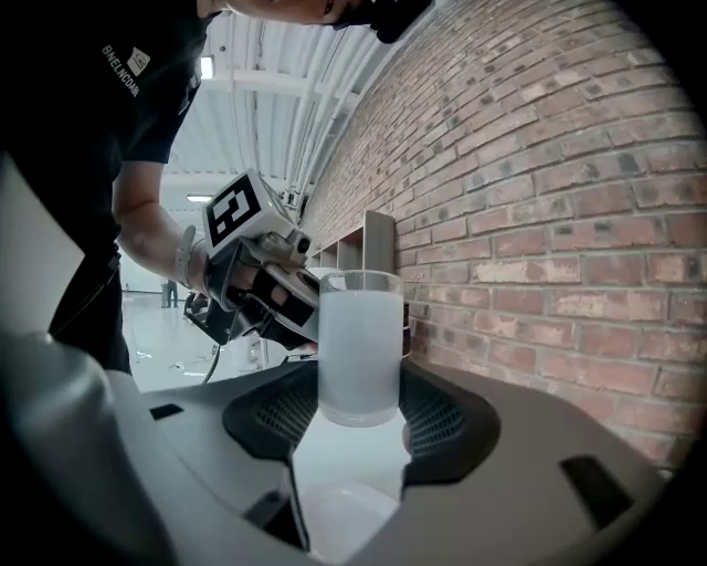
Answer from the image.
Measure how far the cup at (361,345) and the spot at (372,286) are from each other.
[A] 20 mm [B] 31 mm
B
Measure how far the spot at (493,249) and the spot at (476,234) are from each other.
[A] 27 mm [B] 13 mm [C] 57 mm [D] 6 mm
C
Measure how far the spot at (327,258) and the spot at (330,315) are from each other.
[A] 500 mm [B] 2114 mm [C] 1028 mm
C
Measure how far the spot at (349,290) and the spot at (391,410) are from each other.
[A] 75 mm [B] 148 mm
A
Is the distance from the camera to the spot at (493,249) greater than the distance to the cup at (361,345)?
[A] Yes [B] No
A
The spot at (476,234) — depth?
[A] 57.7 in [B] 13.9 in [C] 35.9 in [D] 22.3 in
B
